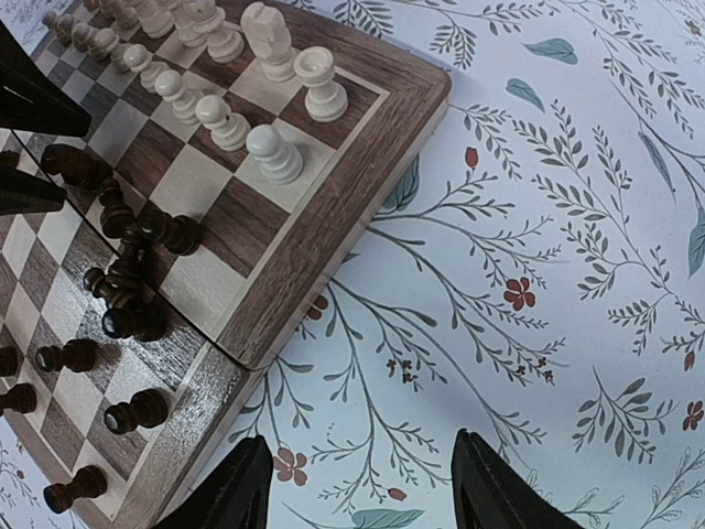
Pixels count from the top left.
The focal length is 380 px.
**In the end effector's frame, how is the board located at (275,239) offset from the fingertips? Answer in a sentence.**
In the end effector's own frame, reaching the board located at (275,239) takes a move of 3.0 centimetres left, 3.6 centimetres up and 6.5 centimetres forward.

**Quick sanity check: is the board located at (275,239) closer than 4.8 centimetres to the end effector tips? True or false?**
False.

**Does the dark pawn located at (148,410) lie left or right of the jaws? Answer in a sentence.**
The lateral correction needed for the dark pawn located at (148,410) is to the left.

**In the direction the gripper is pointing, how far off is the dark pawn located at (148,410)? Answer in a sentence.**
Looking down the gripper's axis, the fingertips are behind the dark pawn located at (148,410) by 2.5 centimetres.

